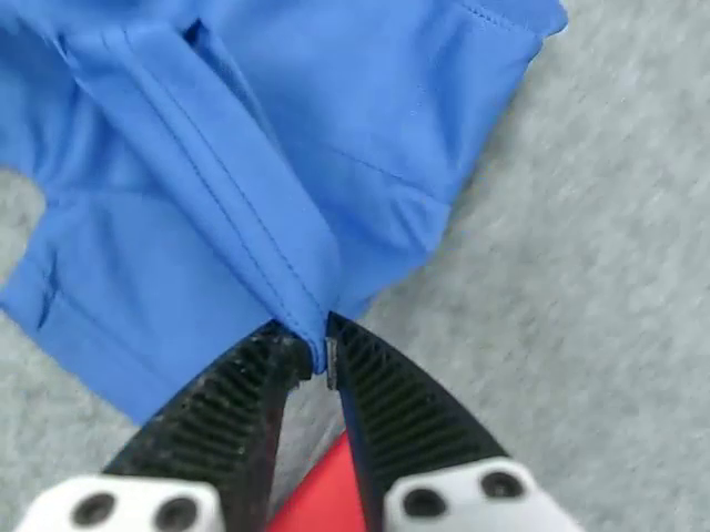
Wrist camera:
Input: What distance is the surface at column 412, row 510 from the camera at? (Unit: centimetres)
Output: 7.5 centimetres
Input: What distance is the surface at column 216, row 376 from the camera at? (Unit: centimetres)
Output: 10.4 centimetres
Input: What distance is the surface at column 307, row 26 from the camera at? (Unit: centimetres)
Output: 19.9 centimetres
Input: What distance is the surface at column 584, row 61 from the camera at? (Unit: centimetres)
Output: 24.4 centimetres
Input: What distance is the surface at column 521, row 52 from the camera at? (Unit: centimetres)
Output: 20.2 centimetres
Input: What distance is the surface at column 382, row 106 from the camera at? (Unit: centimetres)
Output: 20.4 centimetres
